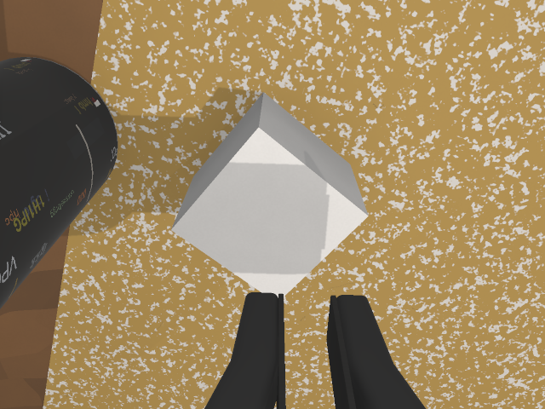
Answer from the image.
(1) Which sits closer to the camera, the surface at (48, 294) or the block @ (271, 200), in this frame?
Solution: The block @ (271, 200) is closest.
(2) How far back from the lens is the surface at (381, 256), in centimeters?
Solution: About 24.2 cm from the camera.
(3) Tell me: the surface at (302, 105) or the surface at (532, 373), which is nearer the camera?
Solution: I'd say the surface at (302, 105).
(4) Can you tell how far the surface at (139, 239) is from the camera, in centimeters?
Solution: About 24.0 cm from the camera.
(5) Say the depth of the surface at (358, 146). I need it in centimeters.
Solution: It's 21.7 cm away.
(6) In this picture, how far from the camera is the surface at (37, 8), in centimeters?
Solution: That's 19.4 cm.
